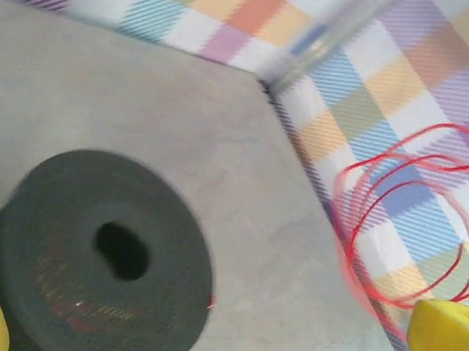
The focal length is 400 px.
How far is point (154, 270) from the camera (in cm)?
35.1
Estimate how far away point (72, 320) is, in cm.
28.0
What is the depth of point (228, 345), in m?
0.449
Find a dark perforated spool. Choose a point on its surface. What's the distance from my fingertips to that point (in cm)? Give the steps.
Where the fingertips would meet: pixel (206, 323), depth ≈ 9.3 cm
Dark perforated spool: pixel (104, 267), depth ≈ 32.1 cm
Forward = object depth − fingertip depth = 32.1 − 9.3 = 22.8 cm
Right of the fingertips ≈ -7.9 cm
Down from the fingertips ≈ 4.2 cm
Total distance = √(forward² + right² + down²) = √(22.8² + (-7.9)² + 4.2²) = 24.5 cm
